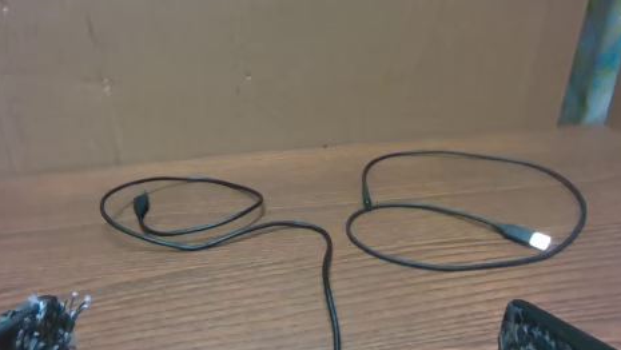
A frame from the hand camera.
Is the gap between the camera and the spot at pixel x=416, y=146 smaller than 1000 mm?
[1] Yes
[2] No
[1] Yes
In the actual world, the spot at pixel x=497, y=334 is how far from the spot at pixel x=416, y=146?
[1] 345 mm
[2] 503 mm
[1] 345 mm
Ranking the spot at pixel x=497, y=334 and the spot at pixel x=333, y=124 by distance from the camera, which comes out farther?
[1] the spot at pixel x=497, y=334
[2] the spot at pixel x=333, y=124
[2] the spot at pixel x=333, y=124
